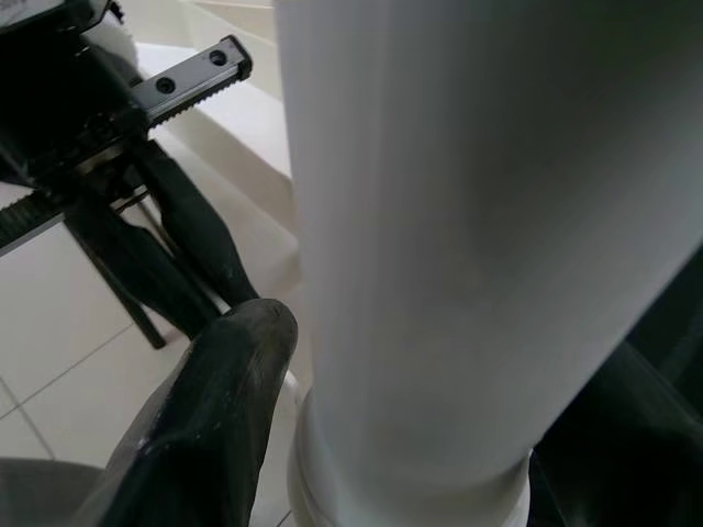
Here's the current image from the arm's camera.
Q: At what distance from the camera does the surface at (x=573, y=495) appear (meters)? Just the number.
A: 0.068
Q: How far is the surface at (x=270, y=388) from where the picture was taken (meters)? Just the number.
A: 0.075
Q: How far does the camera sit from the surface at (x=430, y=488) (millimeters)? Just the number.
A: 67
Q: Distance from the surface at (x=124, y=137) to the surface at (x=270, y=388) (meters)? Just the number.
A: 0.107
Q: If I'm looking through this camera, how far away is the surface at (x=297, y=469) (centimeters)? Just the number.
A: 8.8
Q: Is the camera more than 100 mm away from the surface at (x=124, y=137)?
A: Yep.
